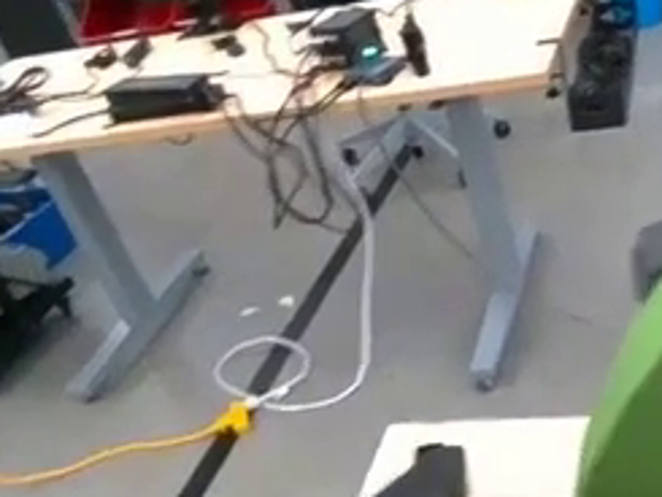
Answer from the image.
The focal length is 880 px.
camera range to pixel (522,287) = 2.53 meters.
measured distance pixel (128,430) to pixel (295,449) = 0.55 meters.
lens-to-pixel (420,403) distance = 2.23 meters.
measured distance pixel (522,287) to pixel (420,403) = 0.54 meters.
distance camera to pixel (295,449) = 2.24 meters.
